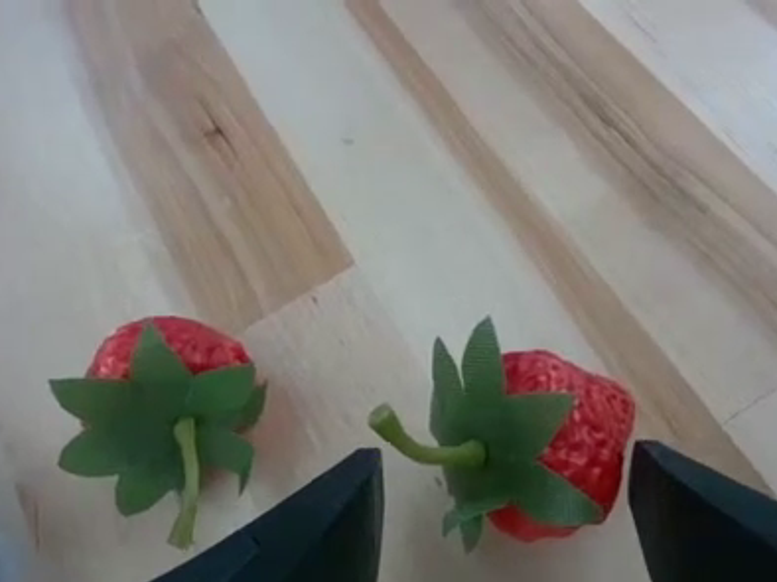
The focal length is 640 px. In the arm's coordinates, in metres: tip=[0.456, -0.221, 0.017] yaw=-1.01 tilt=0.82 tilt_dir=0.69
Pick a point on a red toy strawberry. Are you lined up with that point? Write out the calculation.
Red toy strawberry: pixel (531, 421)
Spot straight below the gripper: (503, 473)
Error right in the image ≈ 0.006 m
Error up in the image ≈ 0.004 m
Image right, in the arm's axes = (cos(yaw), sin(yaw)) = (cos(-1.01), sin(-1.01)) = (0.532, -0.847)
Image up, in the arm's axes = (-sin(yaw), cos(yaw)) = (0.847, 0.532)
Move = error right × image right + error up × image up = 0.006 × (0.532, -0.847) + 0.004 × (0.847, 0.532) = (0.007, -0.003) m
Target = tip + move = (0.456, -0.221) + (0.007, -0.003) = (0.463, -0.224) m
Length of the move = √(0.007² + (-0.003)²) = 0.008 m
Lined up (within 0.02 m)? 0.008 < 0.02, so yes
